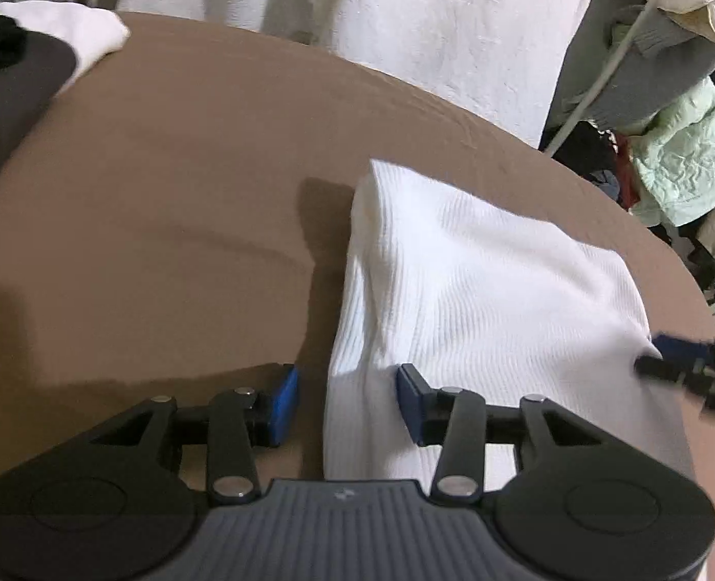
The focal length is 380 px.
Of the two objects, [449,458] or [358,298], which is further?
[358,298]

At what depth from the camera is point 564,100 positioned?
0.748 m

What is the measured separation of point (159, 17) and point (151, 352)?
1.456ft

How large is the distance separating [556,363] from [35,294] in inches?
10.28

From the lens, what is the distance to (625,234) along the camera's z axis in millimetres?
437

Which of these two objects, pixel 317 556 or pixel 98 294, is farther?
pixel 98 294

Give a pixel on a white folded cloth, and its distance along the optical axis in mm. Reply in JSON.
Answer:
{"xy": [71, 26], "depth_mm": 190}

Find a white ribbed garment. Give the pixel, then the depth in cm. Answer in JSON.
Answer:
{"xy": [481, 288], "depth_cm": 20.4}

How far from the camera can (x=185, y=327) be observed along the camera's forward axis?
147 millimetres

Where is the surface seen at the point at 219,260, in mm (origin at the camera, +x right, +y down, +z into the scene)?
(-65, -14, 173)

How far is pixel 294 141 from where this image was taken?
0.254m

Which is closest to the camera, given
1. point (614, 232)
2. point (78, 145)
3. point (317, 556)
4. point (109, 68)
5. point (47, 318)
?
point (317, 556)

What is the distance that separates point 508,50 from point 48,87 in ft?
2.174

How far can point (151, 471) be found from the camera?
0.059 m

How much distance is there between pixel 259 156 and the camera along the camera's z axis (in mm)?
229

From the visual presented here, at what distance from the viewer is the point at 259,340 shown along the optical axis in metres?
0.158

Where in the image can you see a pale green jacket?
[685, 159]

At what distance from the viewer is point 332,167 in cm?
25.0

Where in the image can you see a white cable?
[593,88]

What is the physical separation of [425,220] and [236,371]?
0.414ft

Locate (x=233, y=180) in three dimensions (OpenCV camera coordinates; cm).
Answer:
(-7.1, -6.4, 20.7)
